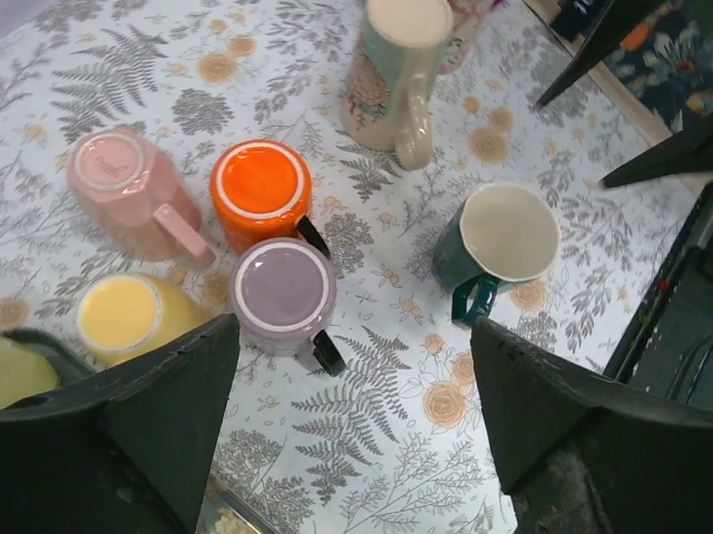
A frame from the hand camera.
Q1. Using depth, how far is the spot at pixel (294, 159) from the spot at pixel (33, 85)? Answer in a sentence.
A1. The actual distance between the spot at pixel (294, 159) and the spot at pixel (33, 85) is close to 30.7 centimetres.

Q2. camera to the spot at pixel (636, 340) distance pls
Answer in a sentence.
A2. Along the camera's viewing axis, the spot at pixel (636, 340) is 45.0 centimetres out.

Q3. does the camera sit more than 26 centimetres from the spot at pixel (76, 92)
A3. Yes.

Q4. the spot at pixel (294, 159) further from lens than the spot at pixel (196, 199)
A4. No.

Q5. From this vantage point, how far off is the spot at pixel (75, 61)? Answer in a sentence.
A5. The estimated depth of the spot at pixel (75, 61) from the camera is 45.5 centimetres.

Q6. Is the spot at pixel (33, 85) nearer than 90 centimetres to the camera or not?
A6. Yes.

